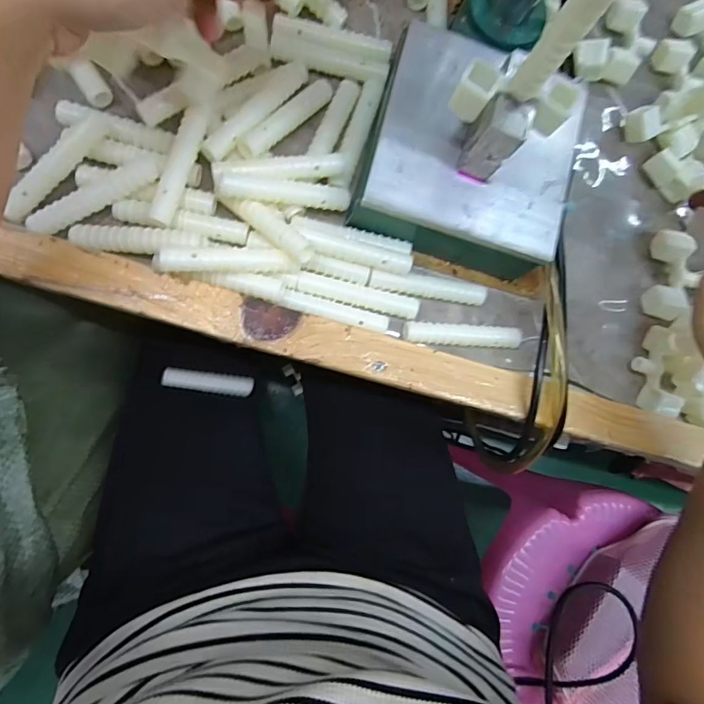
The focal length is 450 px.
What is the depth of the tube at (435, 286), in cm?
30.2
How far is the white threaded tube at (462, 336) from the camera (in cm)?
30.4
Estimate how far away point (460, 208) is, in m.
0.230
